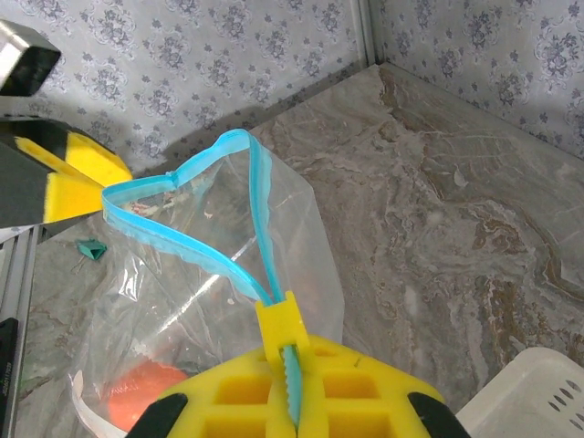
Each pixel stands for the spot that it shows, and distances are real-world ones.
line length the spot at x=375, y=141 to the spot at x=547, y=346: 0.340 m
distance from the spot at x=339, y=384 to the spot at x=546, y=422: 0.295 m
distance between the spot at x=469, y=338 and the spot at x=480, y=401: 0.111 m
